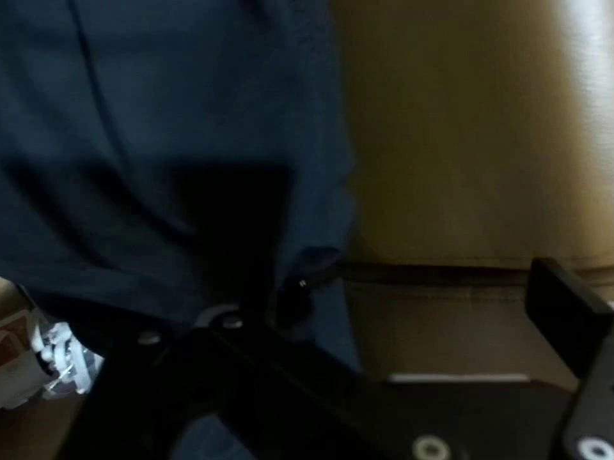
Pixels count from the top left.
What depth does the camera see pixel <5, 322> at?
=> I'd estimate 431 millimetres.
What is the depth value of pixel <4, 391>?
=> Close to 418 millimetres.
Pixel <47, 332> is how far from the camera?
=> Approximately 415 millimetres.
